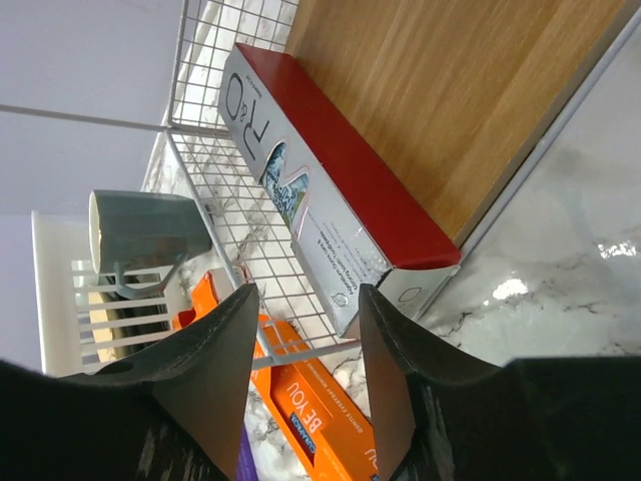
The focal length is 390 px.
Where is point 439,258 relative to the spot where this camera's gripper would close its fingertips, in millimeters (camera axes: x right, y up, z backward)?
(53, 13, -11)

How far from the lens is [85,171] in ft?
2.194

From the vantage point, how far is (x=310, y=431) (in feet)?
0.795

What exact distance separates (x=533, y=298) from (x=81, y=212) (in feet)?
2.865

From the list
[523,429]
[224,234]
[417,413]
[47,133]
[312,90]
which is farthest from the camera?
[47,133]

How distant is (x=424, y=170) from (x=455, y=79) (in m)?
0.040

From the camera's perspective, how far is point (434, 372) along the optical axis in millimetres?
69

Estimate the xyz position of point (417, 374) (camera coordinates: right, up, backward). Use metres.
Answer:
(0.016, -0.023, -0.067)

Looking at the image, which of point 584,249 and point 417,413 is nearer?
point 417,413

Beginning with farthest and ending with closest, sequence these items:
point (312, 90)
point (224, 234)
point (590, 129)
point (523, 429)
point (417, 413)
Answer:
point (224, 234) → point (312, 90) → point (590, 129) → point (417, 413) → point (523, 429)

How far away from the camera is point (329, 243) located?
0.171 m

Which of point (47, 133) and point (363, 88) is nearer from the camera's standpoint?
point (363, 88)

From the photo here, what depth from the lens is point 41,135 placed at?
55.9cm

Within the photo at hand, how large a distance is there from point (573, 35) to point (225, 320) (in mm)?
143

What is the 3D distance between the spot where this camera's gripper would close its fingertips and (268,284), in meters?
0.191

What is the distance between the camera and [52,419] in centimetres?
4.2

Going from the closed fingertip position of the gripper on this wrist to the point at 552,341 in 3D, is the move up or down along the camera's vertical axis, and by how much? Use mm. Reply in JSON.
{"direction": "down", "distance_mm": 19}

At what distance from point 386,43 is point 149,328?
1.477 feet

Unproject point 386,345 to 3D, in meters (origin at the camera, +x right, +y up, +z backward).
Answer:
(0.014, -0.023, -0.090)

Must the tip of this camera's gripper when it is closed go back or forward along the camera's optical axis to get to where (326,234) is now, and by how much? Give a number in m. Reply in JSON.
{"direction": "forward", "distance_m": 0.023}

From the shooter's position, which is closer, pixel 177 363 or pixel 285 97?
pixel 177 363

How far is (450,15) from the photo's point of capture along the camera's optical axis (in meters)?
0.165

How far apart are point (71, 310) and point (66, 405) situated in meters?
0.452

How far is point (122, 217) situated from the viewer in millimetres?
367

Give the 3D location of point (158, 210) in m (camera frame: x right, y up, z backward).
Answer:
(-0.165, 0.032, -0.392)

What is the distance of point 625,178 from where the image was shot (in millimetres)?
130

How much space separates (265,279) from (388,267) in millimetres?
208
